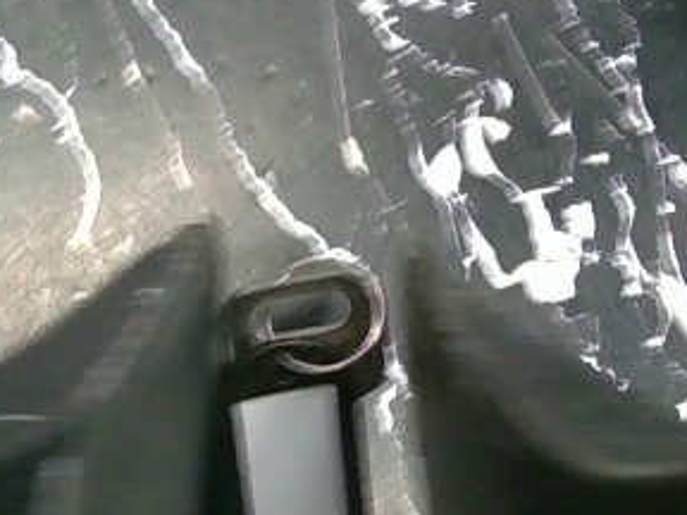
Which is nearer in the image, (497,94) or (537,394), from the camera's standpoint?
(537,394)

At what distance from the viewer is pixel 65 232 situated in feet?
0.468

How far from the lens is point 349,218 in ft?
0.549

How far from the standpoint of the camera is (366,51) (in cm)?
17.5

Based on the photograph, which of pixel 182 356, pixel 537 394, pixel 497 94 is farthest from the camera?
pixel 497 94

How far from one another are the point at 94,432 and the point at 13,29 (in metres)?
0.072

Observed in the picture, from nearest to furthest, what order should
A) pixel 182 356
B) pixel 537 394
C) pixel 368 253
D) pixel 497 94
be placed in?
1. pixel 537 394
2. pixel 182 356
3. pixel 368 253
4. pixel 497 94

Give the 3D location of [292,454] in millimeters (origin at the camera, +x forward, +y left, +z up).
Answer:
(147, 8, -30)

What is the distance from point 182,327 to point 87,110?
0.038 meters

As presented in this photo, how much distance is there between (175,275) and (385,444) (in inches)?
1.82

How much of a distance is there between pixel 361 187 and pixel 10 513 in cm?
10.2

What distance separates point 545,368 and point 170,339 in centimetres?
6.9

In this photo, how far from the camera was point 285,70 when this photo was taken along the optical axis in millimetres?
166

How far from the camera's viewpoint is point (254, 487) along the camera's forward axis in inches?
5.70

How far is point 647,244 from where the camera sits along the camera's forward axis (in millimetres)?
201

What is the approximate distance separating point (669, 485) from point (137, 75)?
116 millimetres

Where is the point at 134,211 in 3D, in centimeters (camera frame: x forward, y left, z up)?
(14.8, 3.3, 0.8)

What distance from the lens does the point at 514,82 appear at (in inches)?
7.54

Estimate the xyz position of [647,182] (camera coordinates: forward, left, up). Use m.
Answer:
(0.205, -0.066, 0.017)

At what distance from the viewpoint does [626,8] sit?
21.2cm

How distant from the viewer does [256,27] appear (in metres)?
0.165

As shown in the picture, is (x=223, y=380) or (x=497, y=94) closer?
(x=223, y=380)
